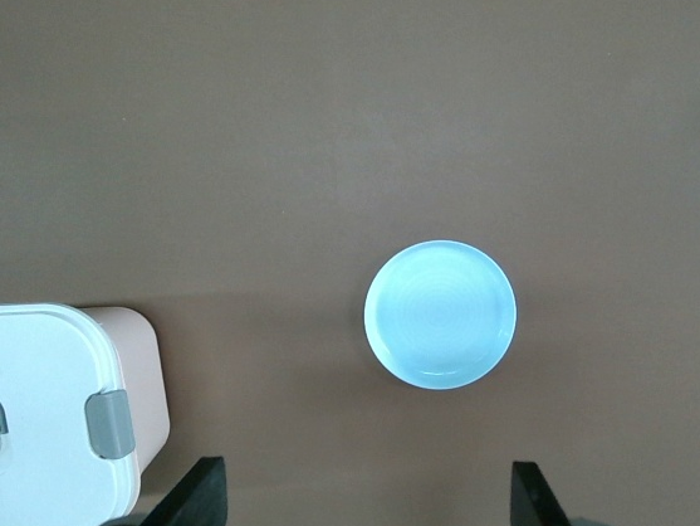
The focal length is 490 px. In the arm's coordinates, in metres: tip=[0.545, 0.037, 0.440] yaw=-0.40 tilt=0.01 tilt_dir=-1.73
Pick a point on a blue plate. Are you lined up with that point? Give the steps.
Blue plate: at (440, 315)
Where the gripper would land: (391, 298)
Offset right in the picture ≈ 0.060 m
Offset up in the picture ≈ -0.023 m
Picture right, in the arm's axes = (cos(yaw), sin(yaw)) = (cos(-0.40), sin(-0.40)) = (0.921, -0.389)
Picture up, in the arm's axes = (-sin(yaw), cos(yaw)) = (0.389, 0.921)
Move = offset right · picture right + offset up · picture up = 0.060 · (0.921, -0.389) + (-0.023) · (0.389, 0.921) = (0.046, -0.045) m
Goal = tip + move = (0.545, 0.037) + (0.046, -0.045) = (0.591, -0.008) m
Length of the move = √(0.046² + (-0.045)²) = 0.064 m
Lined up (within 0.02 m)? 0.064 ≥ 0.02, so no
